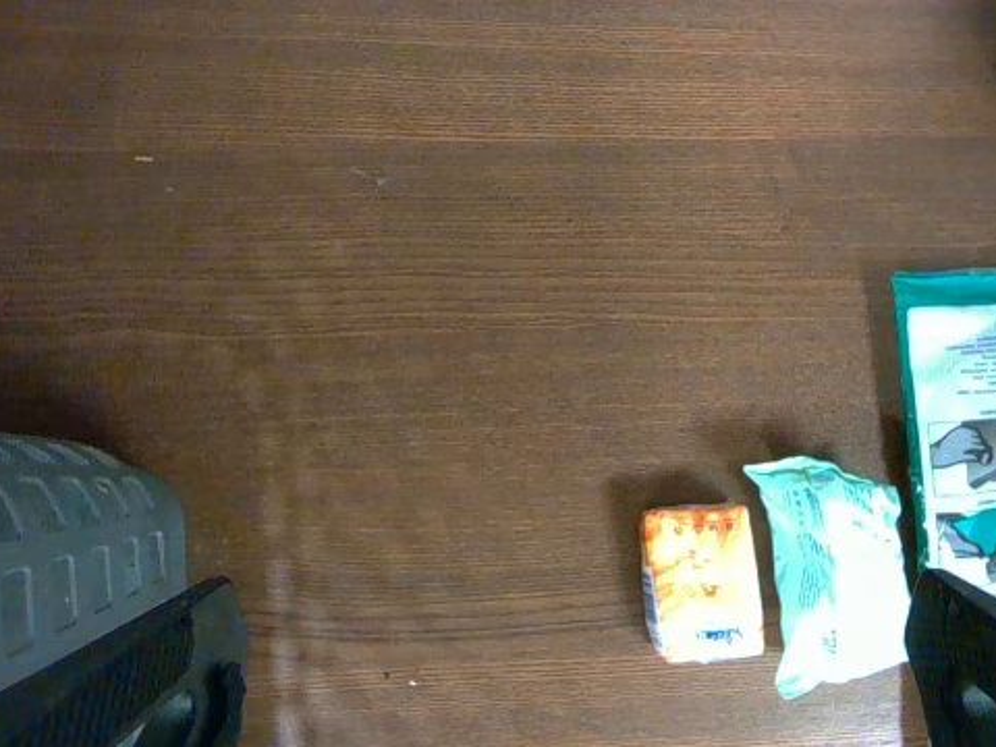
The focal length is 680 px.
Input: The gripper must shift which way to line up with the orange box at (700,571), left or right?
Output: Right.
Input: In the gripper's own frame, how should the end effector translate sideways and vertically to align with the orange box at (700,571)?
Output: 6.0 cm to the right, 16.3 cm down.
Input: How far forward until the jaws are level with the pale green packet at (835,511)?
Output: About 19.0 cm.
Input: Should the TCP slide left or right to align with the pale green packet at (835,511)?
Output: Right.
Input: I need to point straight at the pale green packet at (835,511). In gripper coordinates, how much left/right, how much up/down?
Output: 12.2 cm to the right, 12.8 cm down.
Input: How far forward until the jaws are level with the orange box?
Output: About 18.8 cm.
